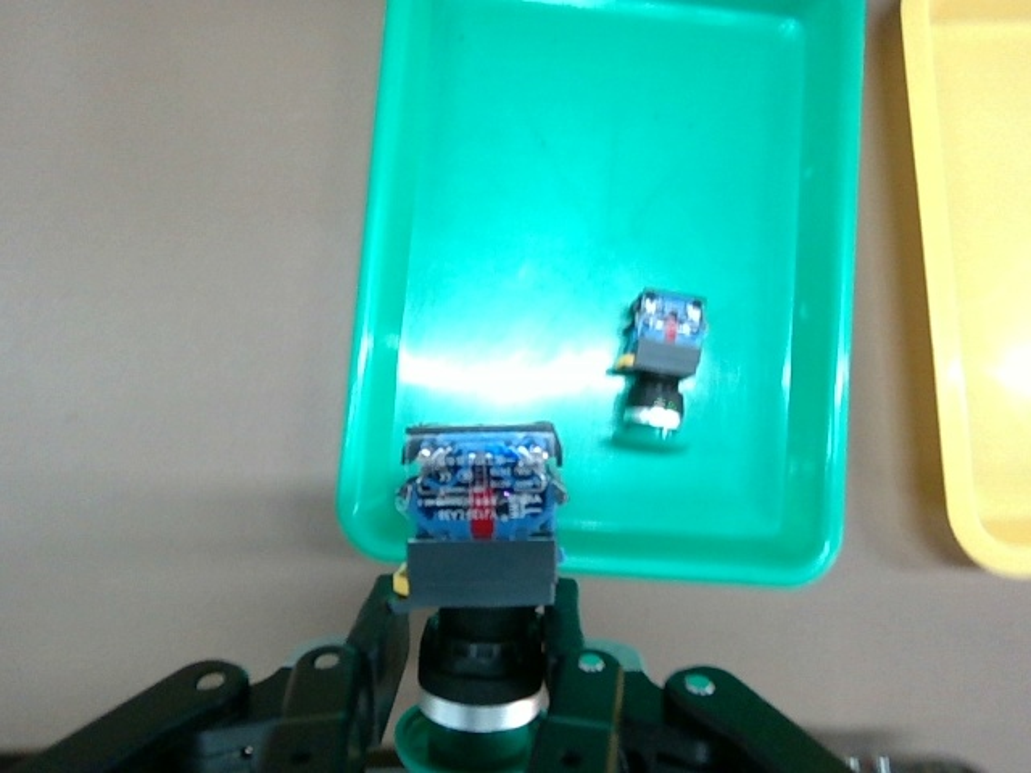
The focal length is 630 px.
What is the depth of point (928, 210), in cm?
32.1
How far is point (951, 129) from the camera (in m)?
0.353
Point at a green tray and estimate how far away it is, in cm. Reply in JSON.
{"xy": [582, 153], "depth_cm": 34.2}
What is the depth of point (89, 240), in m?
0.324
